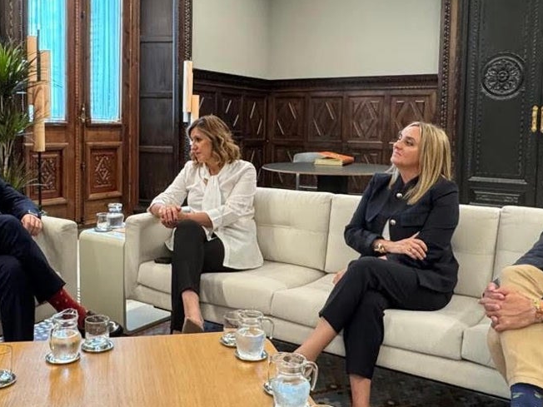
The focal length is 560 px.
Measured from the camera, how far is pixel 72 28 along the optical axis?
15.6ft

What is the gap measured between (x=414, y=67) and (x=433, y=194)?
169 inches

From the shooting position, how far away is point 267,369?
5.14 feet

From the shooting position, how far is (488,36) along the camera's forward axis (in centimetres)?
573

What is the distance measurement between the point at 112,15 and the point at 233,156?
10.5 ft

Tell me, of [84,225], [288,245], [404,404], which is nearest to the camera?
[404,404]

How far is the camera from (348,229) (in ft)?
8.07

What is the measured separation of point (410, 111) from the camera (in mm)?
6179

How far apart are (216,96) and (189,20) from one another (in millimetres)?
969

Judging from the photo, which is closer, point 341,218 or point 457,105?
point 341,218

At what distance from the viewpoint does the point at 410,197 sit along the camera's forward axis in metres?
2.27

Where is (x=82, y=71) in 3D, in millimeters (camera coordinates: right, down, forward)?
(-1748, -1214, 4921)

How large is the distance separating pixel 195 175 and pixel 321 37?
4.30m

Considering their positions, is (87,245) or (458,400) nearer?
(458,400)

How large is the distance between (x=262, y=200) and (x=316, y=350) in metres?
0.98

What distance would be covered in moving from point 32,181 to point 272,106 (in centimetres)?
342

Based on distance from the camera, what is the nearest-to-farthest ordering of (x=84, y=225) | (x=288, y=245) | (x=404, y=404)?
(x=404, y=404)
(x=288, y=245)
(x=84, y=225)

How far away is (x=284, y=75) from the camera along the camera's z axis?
6.90 meters

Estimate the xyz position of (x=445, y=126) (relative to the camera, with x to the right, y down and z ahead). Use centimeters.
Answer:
(182, -83, 599)

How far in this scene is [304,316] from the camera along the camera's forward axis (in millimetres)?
2265

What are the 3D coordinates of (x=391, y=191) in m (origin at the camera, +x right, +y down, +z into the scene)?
(0.49, -0.06, 2.37)

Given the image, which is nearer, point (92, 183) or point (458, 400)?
point (458, 400)

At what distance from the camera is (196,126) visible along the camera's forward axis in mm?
2718
